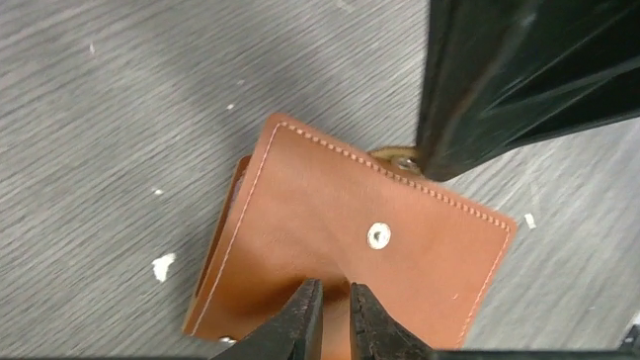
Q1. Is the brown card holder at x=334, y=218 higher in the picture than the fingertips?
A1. yes

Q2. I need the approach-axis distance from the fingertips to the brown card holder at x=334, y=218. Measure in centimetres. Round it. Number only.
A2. 2

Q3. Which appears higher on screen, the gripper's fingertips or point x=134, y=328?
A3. the gripper's fingertips

